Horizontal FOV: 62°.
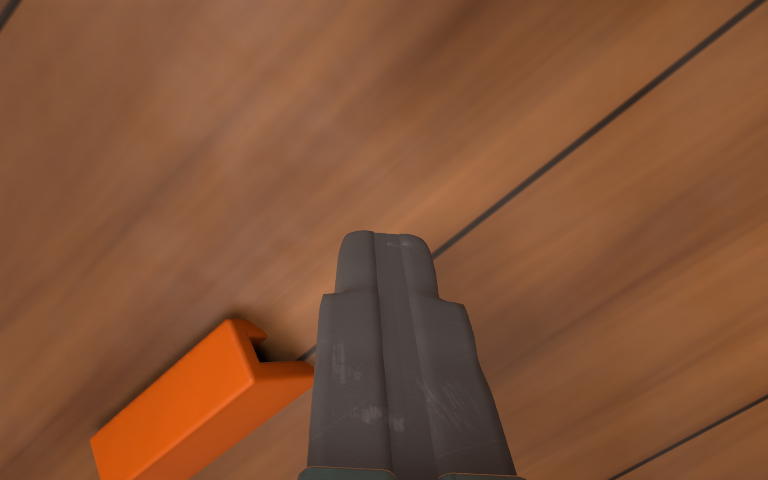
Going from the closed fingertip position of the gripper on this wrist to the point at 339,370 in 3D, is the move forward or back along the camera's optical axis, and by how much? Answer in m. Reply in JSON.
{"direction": "back", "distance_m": 0.055}

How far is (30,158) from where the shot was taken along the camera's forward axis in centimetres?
19.6

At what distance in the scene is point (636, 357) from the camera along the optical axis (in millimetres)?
238

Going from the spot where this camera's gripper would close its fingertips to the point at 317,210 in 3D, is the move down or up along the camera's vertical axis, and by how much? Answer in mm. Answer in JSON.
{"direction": "up", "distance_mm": 20}

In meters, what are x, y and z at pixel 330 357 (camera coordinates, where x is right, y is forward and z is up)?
(-0.009, 0.101, -0.019)

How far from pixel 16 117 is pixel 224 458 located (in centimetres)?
15.8

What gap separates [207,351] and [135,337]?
0.031 metres

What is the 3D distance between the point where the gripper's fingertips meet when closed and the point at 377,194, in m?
0.055

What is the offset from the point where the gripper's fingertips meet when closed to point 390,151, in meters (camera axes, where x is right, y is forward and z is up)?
(0.003, 0.041, 0.038)

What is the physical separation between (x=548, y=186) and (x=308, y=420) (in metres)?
0.134

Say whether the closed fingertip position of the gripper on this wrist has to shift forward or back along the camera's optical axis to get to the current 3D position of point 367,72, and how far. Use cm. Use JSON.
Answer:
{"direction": "forward", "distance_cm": 2.8}

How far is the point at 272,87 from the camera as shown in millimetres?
184

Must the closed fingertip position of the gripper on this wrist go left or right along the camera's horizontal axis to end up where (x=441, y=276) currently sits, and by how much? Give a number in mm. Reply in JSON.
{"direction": "right", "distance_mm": 21}

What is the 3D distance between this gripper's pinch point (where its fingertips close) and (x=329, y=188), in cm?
5.7

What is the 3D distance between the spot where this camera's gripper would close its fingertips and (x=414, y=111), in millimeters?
60

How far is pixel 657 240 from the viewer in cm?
21.1

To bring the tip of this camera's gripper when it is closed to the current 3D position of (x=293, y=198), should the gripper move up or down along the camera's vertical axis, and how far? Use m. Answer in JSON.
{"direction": "up", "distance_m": 0.024}

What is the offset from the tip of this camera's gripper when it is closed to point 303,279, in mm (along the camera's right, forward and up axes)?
(-27, 67, -3)

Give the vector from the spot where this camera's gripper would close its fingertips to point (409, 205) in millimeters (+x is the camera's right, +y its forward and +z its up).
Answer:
(9, 51, 22)

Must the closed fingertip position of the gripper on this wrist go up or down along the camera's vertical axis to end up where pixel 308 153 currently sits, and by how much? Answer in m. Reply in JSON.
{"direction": "up", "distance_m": 0.037}
